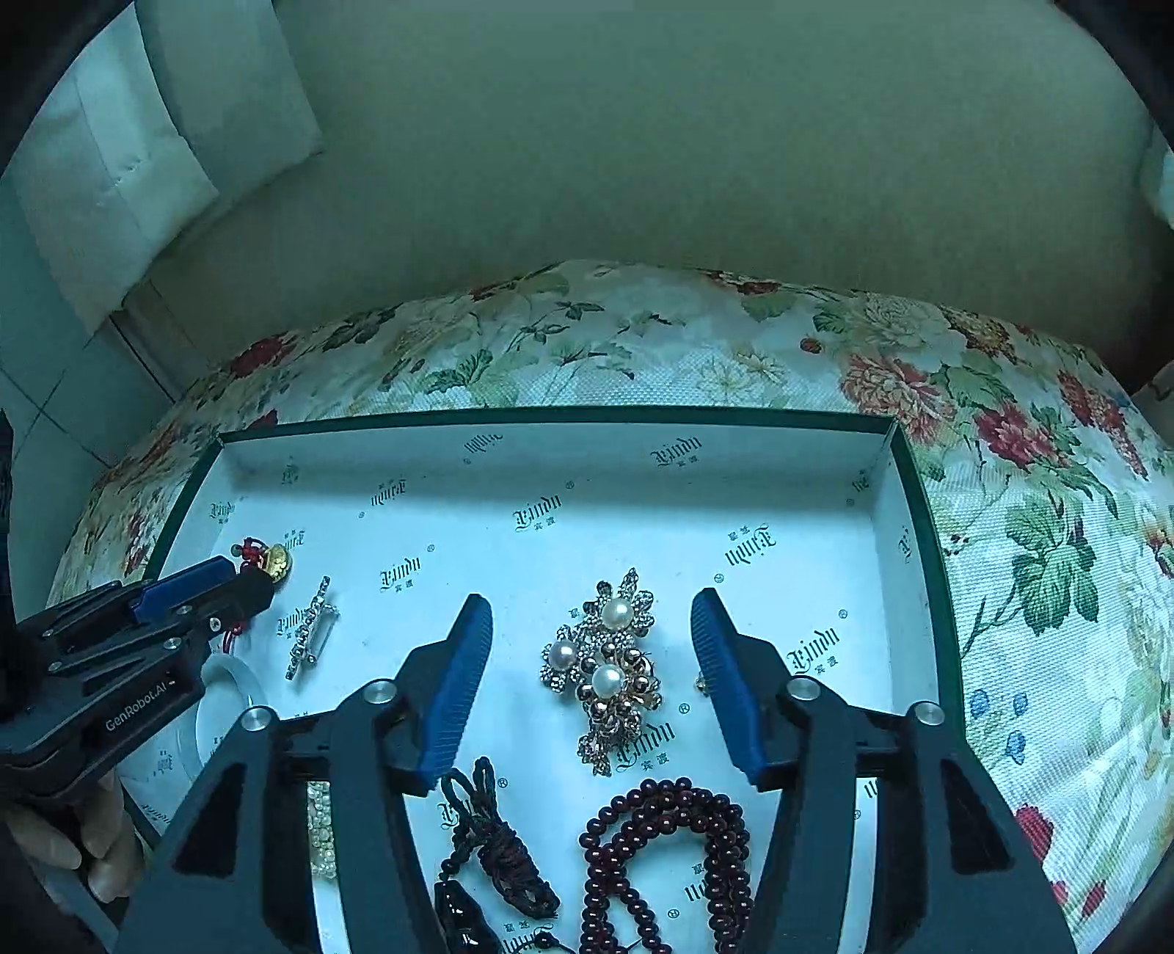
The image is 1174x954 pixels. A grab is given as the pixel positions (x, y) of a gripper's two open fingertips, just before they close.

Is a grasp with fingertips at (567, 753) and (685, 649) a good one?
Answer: Yes

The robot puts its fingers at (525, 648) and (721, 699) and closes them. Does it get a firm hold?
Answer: No

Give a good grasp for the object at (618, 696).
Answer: [[532, 729], [702, 616]]

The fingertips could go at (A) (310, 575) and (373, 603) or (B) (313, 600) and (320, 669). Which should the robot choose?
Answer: A

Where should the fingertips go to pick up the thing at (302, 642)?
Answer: [[294, 619], [340, 649]]

